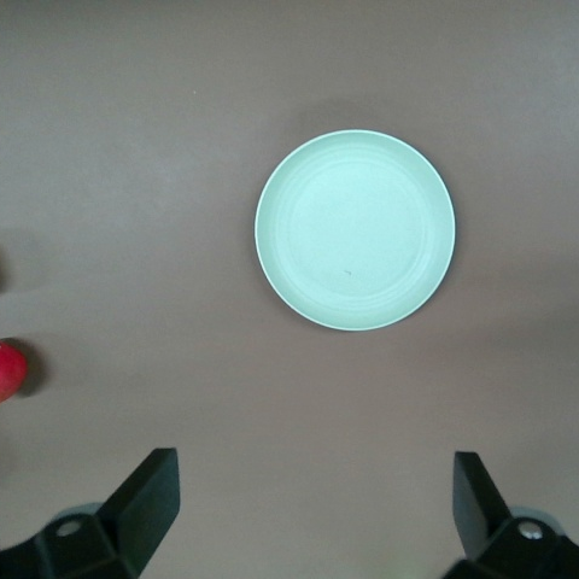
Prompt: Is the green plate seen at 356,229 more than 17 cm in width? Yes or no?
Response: yes

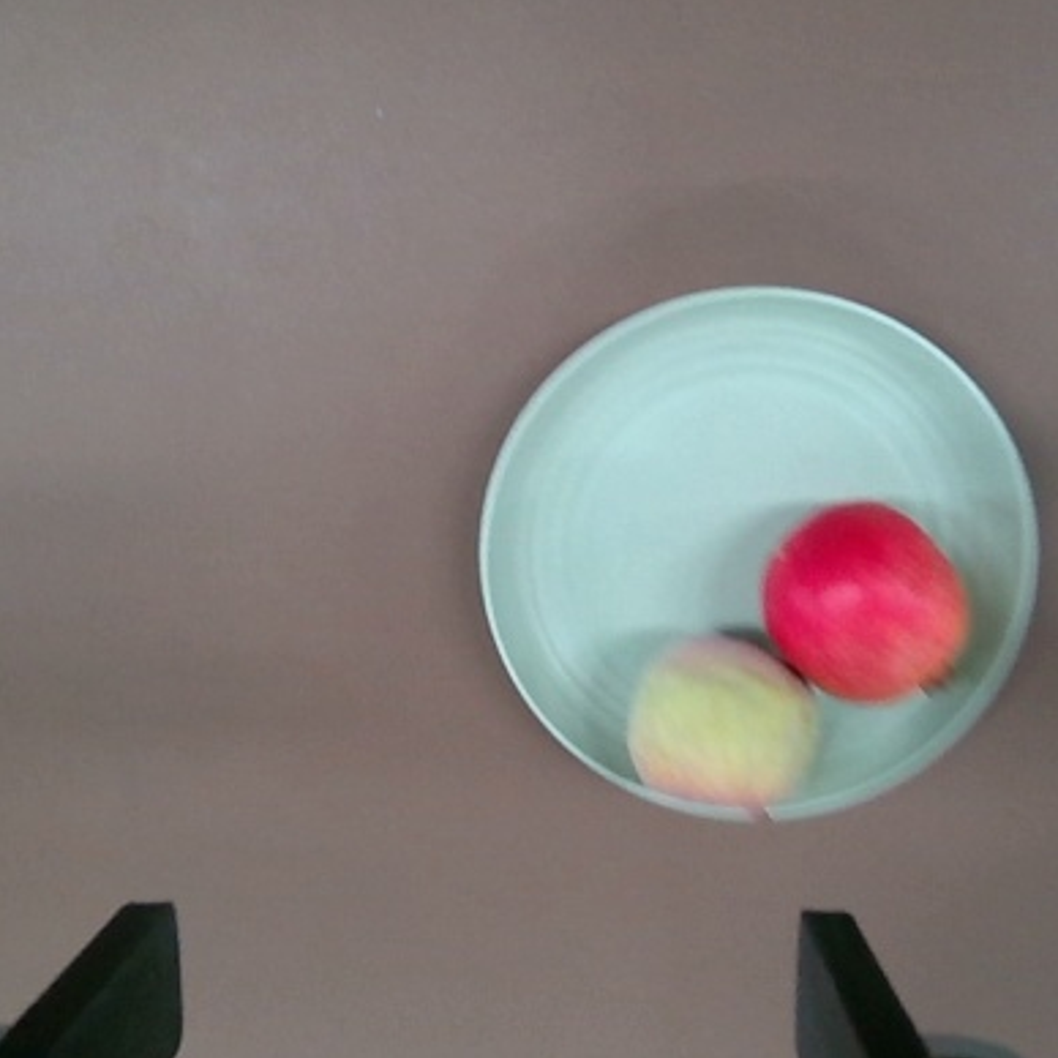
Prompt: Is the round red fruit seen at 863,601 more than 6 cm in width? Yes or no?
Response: yes

